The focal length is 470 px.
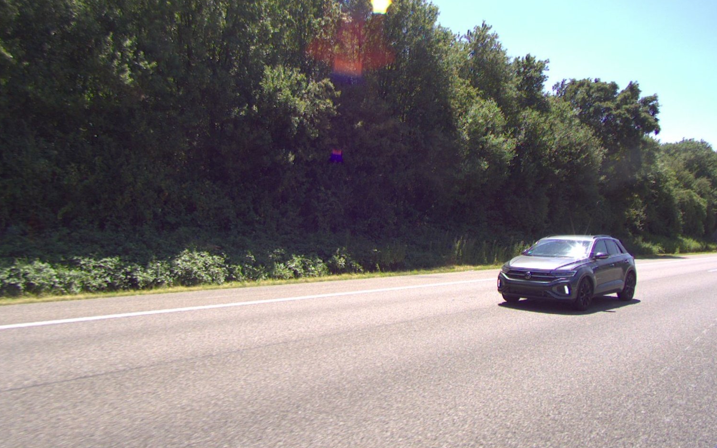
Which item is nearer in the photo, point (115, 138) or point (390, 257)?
point (115, 138)

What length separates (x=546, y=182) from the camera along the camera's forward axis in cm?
3748

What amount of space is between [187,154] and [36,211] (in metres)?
7.50

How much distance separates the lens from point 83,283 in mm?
12487

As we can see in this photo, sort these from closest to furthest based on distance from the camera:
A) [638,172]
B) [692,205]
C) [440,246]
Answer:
1. [440,246]
2. [638,172]
3. [692,205]

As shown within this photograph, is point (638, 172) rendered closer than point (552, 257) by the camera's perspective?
No

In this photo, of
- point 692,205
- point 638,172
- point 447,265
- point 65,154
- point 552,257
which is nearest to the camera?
point 552,257

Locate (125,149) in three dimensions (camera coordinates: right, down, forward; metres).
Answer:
(-8.41, -2.60, 16.54)

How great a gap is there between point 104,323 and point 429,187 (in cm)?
2710

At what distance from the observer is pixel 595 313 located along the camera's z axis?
9391 millimetres

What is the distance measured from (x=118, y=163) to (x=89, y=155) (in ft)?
3.85

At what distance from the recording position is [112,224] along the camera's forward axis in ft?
52.4

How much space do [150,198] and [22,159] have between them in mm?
4246

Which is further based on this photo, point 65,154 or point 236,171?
point 236,171

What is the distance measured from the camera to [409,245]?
82.2ft

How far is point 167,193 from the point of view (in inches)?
703

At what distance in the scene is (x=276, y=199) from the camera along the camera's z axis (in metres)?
21.9

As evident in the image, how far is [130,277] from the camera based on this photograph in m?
13.7

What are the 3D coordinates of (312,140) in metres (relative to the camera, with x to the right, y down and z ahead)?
(-2.28, -3.90, 23.00)

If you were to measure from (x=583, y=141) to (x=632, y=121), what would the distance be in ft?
27.6

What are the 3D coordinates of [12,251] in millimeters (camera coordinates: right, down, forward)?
(-9842, 756, 12744)

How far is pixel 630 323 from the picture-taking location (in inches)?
332

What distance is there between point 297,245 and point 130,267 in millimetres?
7803
